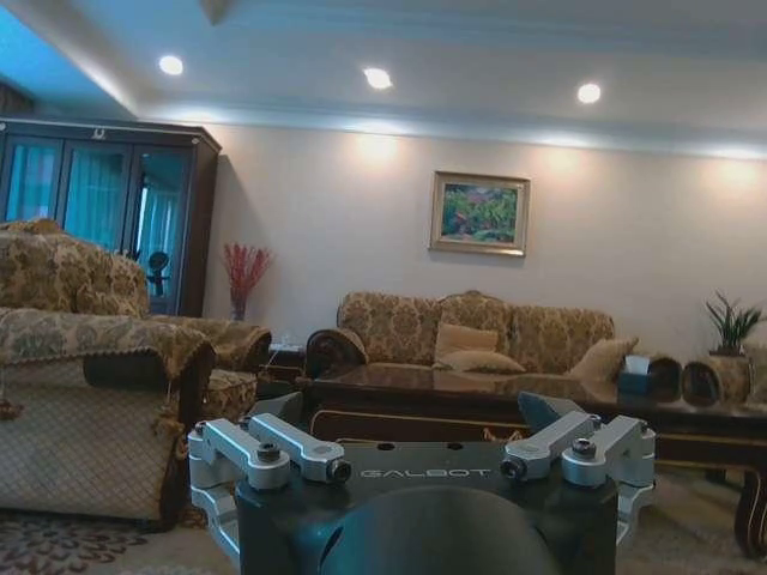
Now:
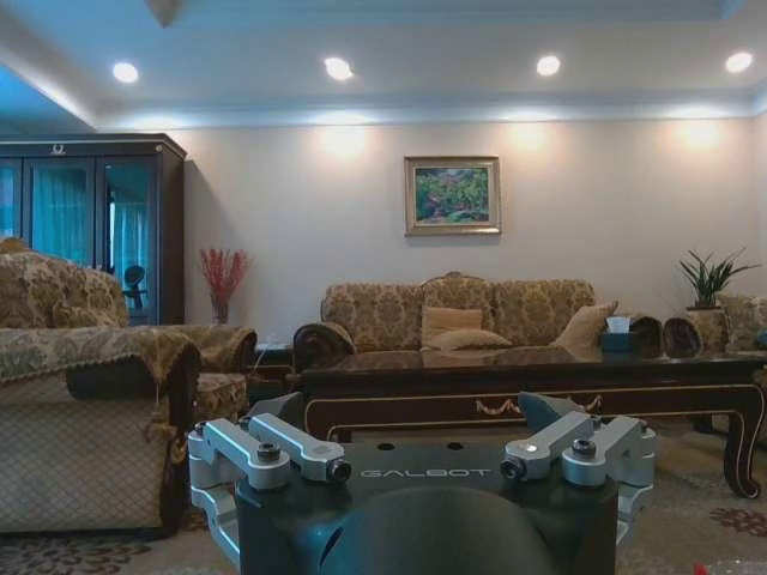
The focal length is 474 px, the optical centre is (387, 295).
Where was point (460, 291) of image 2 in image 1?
[478, 311]
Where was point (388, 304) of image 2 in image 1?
[405, 317]
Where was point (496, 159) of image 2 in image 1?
[527, 182]
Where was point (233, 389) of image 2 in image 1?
[243, 389]
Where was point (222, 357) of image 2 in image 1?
[235, 355]
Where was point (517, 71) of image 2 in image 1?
[557, 97]
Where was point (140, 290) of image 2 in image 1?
[163, 276]
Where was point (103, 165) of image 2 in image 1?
[140, 153]
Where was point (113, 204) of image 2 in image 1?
[145, 191]
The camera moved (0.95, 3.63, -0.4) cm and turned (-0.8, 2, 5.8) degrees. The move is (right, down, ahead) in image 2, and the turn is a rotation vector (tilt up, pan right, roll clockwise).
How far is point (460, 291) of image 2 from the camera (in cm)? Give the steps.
In image 1: (478, 311)
Lens distortion: small
Without the rotation = (478, 311) rotated by (0.8, -2, -5.8) degrees = (462, 296)
Shift in y = 296 - 291 = 5 px, too small to triangulate
Depth by eye ≈ 358.8 cm
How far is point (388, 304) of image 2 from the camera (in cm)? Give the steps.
In image 1: (405, 317)
Lens distortion: small
Without the rotation = (405, 317) rotated by (0.8, -2, -5.8) degrees = (390, 309)
Shift in y = 309 - 304 = 5 px, too small to triangulate
Depth by eye ≈ 353.6 cm
